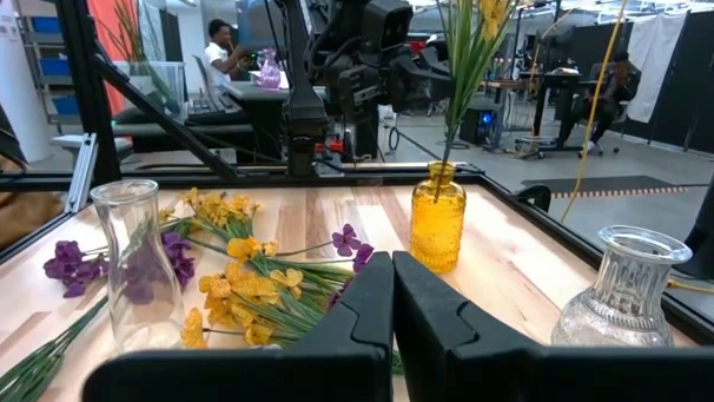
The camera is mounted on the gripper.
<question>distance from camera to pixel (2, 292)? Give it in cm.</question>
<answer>Roughly 38.3 cm.</answer>
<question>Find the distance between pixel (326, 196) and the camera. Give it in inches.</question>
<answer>It's about 26.7 in away.</answer>
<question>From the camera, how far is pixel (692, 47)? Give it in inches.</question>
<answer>Looks like 154.4 in.</answer>
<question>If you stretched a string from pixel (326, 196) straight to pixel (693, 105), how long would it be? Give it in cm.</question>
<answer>Somewhere around 495.9 cm.</answer>
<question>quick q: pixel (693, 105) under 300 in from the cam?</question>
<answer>yes</answer>
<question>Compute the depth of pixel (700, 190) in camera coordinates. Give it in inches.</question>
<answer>Estimated at 129.4 in.</answer>
